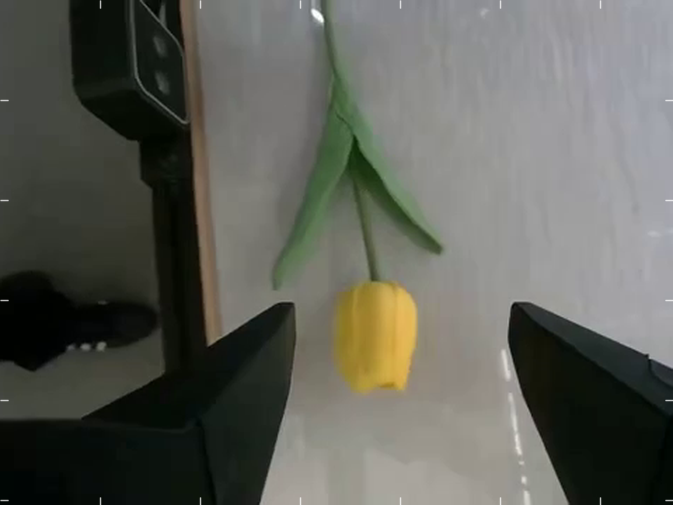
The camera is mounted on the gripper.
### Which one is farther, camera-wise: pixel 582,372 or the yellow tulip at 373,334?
the yellow tulip at 373,334

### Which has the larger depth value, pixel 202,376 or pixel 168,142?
pixel 168,142

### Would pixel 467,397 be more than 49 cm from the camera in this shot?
nope

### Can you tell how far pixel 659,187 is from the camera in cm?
about 20.5 cm

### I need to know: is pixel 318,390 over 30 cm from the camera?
nope

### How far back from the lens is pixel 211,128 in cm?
about 22.6 cm

